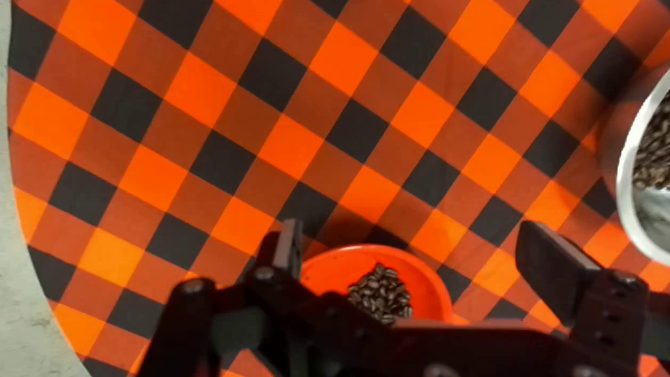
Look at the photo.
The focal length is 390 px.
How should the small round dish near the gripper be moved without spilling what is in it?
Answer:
Grip it by the rim and keep it level while moving it slowly.
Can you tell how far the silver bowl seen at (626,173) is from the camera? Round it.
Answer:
The camera is 11 in from the silver bowl seen at (626,173).
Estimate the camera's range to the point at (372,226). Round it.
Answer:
The point at (372,226) sits about 14 in away.
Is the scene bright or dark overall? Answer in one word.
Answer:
Bright
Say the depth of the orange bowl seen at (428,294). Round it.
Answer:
13 in, roughly.
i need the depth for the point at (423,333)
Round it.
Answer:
Roughly 4 in from the viewpoint.
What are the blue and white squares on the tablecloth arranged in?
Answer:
A checked pattern, but the squares are orange and black.
